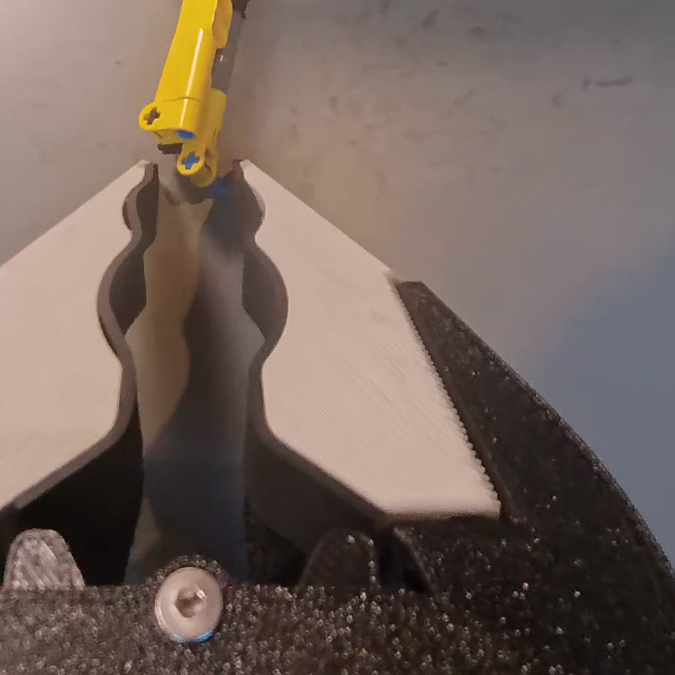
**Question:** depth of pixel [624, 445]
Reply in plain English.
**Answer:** The distance between the lens and pixel [624, 445] is 17.1 cm.

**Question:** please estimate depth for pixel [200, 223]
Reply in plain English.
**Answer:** Pixel [200, 223] is at a depth of 14.7 cm.

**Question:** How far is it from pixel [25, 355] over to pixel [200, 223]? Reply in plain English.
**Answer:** Between pixel [25, 355] and pixel [200, 223], the distance is 7.8 cm.

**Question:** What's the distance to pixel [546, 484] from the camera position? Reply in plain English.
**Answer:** Pixel [546, 484] lies at roughly 7.7 cm from the camera.

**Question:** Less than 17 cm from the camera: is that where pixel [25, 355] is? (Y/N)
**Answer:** Y

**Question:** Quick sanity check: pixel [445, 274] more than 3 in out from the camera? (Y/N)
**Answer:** Y

